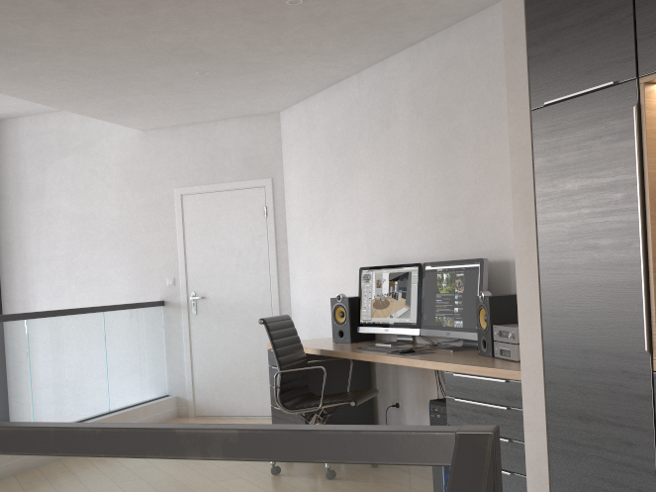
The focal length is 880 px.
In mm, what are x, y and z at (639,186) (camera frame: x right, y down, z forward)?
(1155, -217, 3369)

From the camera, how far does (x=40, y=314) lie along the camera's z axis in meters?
6.33

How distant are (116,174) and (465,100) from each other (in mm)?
4093

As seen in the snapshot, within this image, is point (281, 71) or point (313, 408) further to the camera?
point (281, 71)

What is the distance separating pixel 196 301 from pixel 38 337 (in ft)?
6.35

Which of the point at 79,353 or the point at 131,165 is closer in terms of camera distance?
the point at 79,353

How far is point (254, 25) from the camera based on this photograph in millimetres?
5117

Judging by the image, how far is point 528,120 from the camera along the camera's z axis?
393 cm

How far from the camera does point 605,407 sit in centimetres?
357

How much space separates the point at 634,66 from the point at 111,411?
205 inches

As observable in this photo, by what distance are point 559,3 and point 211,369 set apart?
5.13 meters

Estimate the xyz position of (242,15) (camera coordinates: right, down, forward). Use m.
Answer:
(-0.47, -1.27, 4.91)

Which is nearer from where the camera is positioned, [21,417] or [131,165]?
[21,417]

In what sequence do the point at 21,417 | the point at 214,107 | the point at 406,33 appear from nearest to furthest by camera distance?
the point at 406,33 < the point at 21,417 < the point at 214,107

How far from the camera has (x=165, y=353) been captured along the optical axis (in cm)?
811

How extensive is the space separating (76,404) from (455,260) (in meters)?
3.29

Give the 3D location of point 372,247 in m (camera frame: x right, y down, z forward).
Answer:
(0.32, 0.02, 6.40)

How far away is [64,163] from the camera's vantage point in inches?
334

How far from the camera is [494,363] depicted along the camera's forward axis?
441 centimetres

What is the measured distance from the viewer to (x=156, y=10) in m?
4.71

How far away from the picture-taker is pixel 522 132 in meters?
3.97

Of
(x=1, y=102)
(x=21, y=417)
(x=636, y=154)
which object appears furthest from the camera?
(x=1, y=102)

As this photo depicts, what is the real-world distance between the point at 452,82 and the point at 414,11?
57 centimetres
